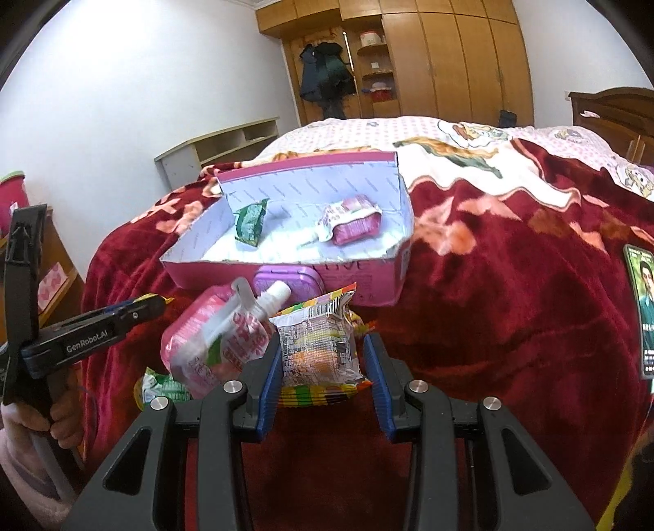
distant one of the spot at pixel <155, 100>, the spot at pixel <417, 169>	the spot at pixel <155, 100>
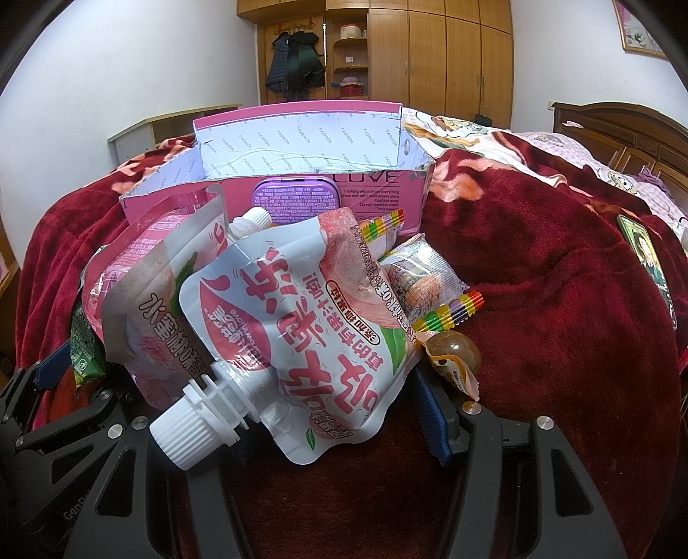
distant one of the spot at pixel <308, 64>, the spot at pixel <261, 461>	the spot at pixel <308, 64>
